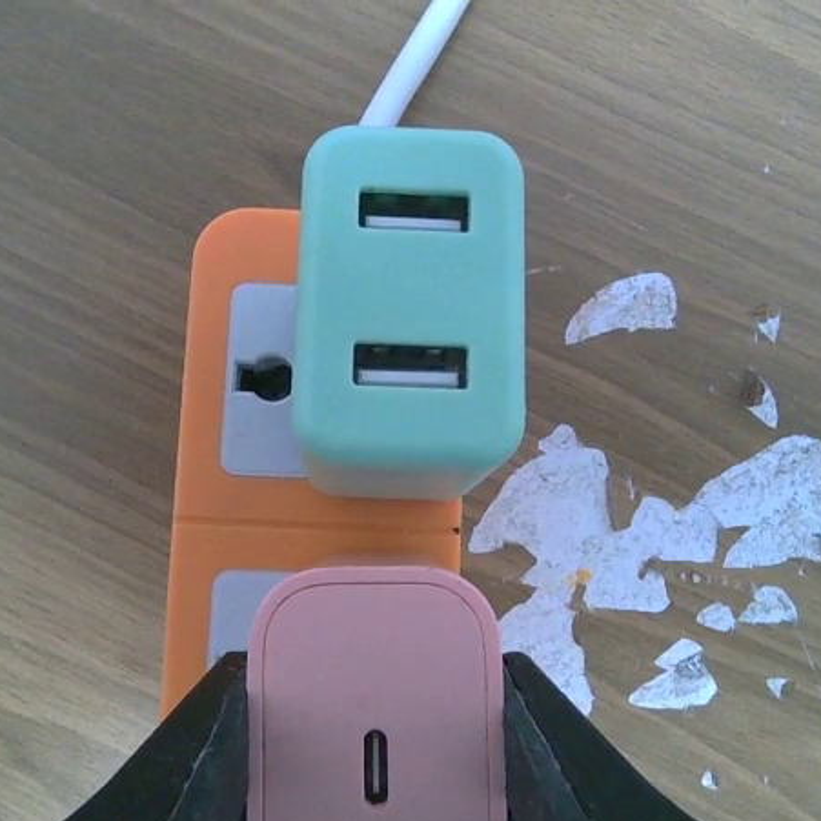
5 cm wide hole, the plug at 410,323 pass or not
yes

What's the camera depth reading for the plug at 410,323? Round it.
8 cm from the camera.

Give me the longest visible dimension of the plug at 410,323. Round it.
Roughly 4 cm.

What's the range from the camera to the orange power strip? Round it.
10 cm from the camera.

What's the as-the-crow-flies distance from the plug at 410,323 to the orange power strip at 248,528? Round it.
I get 4 cm.

